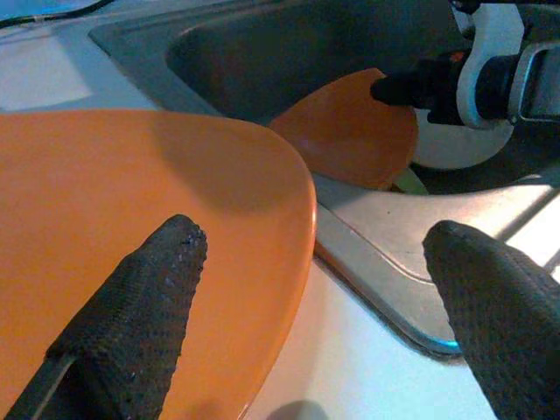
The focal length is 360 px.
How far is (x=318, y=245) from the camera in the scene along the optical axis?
16.1 cm

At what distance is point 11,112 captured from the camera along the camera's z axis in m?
0.252

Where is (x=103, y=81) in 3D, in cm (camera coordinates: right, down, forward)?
(-14.6, -10.5, 28.3)

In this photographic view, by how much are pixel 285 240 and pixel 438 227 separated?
70 millimetres

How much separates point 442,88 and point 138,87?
0.240 meters

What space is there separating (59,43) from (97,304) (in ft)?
1.204

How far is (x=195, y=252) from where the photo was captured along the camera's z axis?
0.298ft

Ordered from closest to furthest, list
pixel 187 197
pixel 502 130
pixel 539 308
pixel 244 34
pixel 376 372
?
pixel 539 308 → pixel 376 372 → pixel 187 197 → pixel 502 130 → pixel 244 34

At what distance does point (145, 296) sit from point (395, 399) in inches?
3.98

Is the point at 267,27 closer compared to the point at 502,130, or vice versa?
the point at 502,130

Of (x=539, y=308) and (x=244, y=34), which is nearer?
(x=539, y=308)

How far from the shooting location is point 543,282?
0.218 feet

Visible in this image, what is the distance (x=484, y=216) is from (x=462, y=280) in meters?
0.113

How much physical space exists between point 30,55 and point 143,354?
0.362 meters

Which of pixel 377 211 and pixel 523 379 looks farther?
pixel 377 211

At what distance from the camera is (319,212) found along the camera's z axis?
17.4 cm

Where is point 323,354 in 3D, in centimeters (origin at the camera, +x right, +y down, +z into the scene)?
(1.5, 5.4, 13.3)

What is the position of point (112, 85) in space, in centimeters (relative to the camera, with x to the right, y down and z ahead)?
(-13.7, -10.1, 28.0)

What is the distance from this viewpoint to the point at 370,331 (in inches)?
5.48

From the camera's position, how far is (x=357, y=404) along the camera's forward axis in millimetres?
123

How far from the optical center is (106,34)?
0.337 metres

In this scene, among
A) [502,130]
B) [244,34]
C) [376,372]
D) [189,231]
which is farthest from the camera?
[244,34]

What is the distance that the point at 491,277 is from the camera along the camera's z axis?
0.073m
